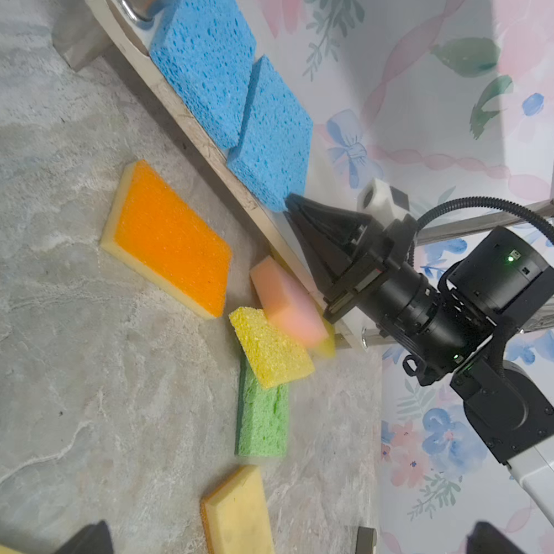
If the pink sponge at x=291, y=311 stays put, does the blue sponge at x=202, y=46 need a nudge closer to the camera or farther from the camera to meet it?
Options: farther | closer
farther
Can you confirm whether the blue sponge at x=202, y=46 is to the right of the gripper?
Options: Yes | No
No
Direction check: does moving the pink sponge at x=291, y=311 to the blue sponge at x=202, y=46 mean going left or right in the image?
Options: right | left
left
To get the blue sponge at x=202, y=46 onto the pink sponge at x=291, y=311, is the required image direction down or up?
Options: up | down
down
